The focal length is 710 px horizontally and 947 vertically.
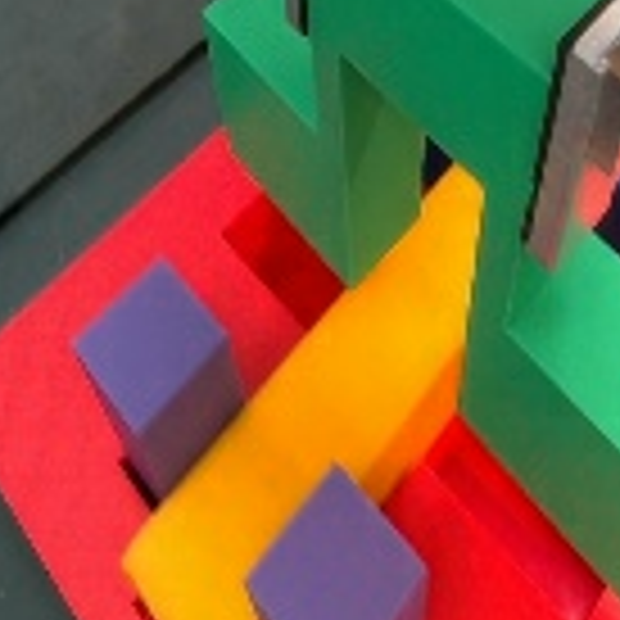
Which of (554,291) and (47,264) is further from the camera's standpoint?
(47,264)

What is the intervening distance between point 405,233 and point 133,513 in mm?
108

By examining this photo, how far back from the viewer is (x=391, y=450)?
0.21 metres

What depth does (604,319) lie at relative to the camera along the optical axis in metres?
0.16

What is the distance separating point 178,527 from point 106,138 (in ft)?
0.74

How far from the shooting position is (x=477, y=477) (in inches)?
10.73

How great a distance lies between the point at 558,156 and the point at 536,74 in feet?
0.04

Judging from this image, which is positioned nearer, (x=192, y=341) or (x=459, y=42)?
(x=459, y=42)

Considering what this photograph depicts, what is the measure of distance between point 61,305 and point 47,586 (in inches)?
3.18

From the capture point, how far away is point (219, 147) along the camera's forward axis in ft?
0.97

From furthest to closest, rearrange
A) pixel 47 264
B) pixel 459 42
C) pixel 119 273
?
1. pixel 47 264
2. pixel 119 273
3. pixel 459 42

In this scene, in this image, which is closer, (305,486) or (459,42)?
(459,42)

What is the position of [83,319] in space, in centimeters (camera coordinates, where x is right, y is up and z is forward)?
(-8.1, -0.2, 26.8)

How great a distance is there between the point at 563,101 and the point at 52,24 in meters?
0.32

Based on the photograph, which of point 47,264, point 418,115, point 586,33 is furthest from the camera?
point 47,264

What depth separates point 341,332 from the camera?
22.3 cm

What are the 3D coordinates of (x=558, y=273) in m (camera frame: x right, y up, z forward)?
(0.059, 0.006, 0.164)

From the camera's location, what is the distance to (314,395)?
215 mm

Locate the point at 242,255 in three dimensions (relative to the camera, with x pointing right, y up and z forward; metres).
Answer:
(-0.027, 0.017, 0.296)

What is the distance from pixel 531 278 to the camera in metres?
0.15

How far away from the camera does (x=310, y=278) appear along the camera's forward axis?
0.32 meters

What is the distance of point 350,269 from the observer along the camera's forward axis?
0.700ft

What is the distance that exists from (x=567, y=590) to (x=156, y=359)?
159 millimetres
